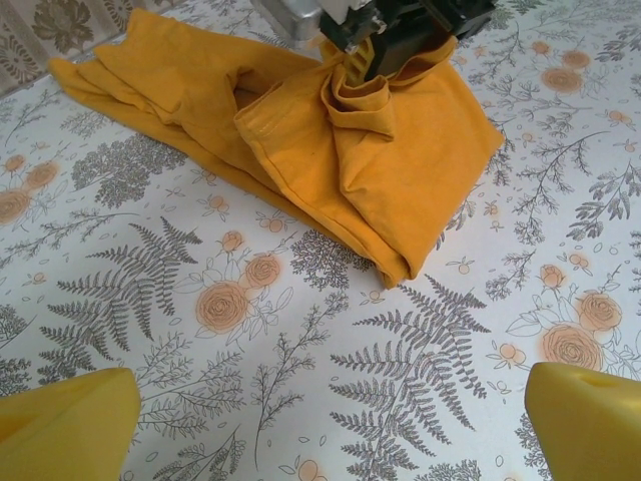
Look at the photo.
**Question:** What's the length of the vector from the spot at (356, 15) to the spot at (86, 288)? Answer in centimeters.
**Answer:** 28.4 cm

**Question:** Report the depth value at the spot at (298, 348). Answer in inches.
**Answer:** 11.0 in

